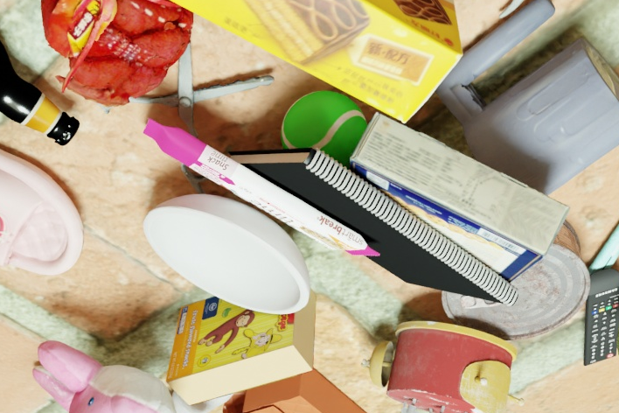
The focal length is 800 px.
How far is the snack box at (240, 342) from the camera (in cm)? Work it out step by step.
Endpoints: (171, 350), (313, 349)
Real size ≈ 13.1 cm
Size in pixels = √((313 − 171)² + (350 − 349)²) = 142 px
Depth = focal length × real size ÷ size in pixels = 800 × 13.1 ÷ 142 = 73.8 cm
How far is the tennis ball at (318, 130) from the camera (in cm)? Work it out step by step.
Endpoints: (285, 114), (362, 135)
Real size ≈ 6.0 cm
Size in pixels = √((362 − 285)² + (135 − 114)²) = 80 px
Depth = focal length × real size ÷ size in pixels = 800 × 6.0 ÷ 80 = 60.0 cm
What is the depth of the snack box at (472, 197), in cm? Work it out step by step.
Endpoints: (354, 149), (548, 250)
Real size ≈ 16.1 cm
Size in pixels = √((548 − 354)² + (250 − 149)²) = 219 px
Depth = focal length × real size ÷ size in pixels = 800 × 16.1 ÷ 219 = 58.8 cm
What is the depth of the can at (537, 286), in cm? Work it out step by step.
Endpoints: (446, 315), (578, 240)
Real size ≈ 13.7 cm
Size in pixels = √((578 − 446)² + (315 − 240)²) = 152 px
Depth = focal length × real size ÷ size in pixels = 800 × 13.7 ÷ 152 = 72.1 cm
